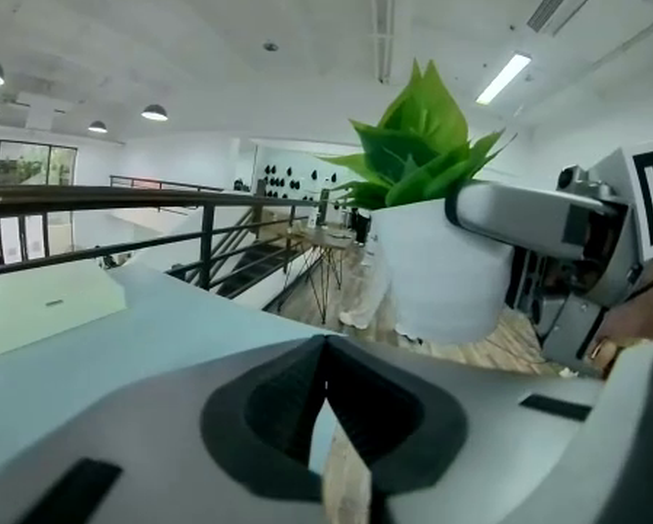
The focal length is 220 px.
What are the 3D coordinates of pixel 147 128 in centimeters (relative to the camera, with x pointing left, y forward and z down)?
(441.7, 380.0, -311.5)

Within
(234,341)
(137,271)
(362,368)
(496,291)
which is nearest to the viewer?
(362,368)

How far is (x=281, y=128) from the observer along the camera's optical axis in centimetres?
352.5

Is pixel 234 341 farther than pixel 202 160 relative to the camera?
No

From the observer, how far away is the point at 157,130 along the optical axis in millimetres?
3793

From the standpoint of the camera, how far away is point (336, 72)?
3023 millimetres

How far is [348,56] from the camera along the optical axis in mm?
2537

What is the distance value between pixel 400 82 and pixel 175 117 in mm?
4818

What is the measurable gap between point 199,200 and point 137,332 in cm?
80.1

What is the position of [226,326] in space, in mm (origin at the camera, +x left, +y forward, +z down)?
(225, 471, 152)

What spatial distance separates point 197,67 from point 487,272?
5.269 metres

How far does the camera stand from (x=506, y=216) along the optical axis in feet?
0.305

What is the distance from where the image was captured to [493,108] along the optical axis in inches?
107.73

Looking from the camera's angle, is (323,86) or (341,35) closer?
(341,35)

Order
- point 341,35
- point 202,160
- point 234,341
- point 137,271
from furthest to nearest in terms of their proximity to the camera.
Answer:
point 202,160
point 341,35
point 137,271
point 234,341

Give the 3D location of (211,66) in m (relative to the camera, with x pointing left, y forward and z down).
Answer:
(2.207, 2.861, -3.660)

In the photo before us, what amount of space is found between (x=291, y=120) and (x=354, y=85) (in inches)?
51.71

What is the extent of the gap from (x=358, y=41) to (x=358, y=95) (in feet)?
3.328

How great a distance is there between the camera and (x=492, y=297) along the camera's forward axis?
0.135m

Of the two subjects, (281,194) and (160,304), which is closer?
(160,304)

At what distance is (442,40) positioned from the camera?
174.2cm

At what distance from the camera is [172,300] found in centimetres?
50.3

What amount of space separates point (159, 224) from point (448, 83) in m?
6.379
